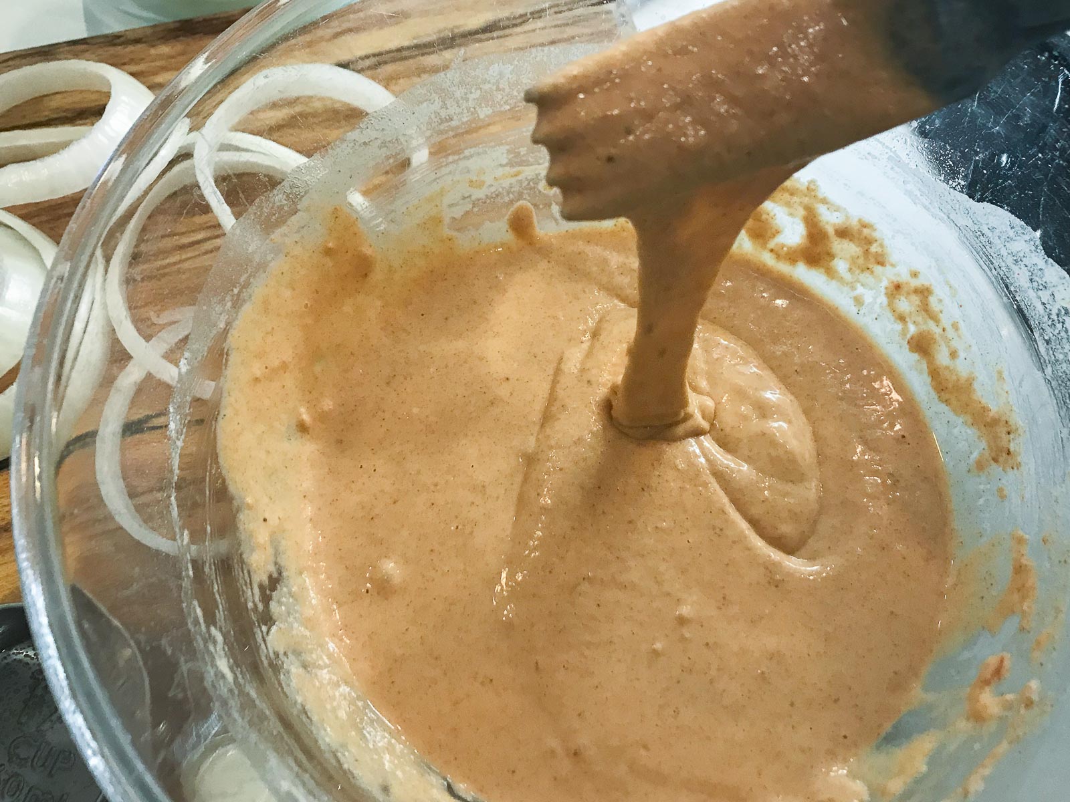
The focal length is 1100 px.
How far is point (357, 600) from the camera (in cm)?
34.7
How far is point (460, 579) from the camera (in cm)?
34.4
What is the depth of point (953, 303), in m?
0.39
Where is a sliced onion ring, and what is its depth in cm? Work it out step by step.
Position in the image: (115, 443)
Opposite edges: (121, 524), (155, 336)
Apparent span = sqrt((155 - 121)**2 + (524 - 336)**2) = 191 px
Real span ~ 5.5 cm
Distance from the camera = focal length * real span / apparent span = 1100 * 5.5 / 191 = 31.7 cm
